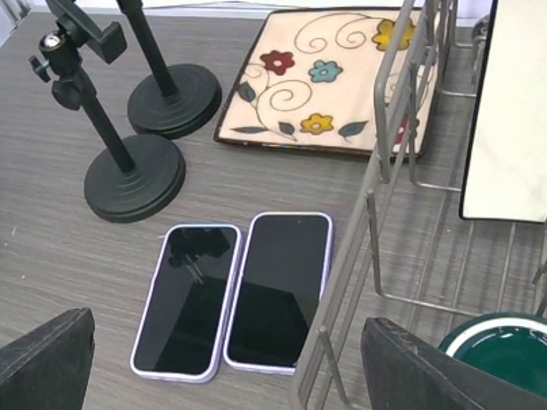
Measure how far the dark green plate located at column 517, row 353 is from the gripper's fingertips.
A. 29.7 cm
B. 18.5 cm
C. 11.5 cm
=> B
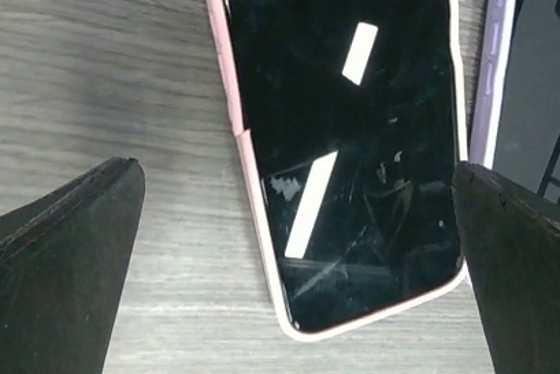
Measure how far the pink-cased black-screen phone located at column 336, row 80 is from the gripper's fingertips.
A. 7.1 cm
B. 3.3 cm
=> B
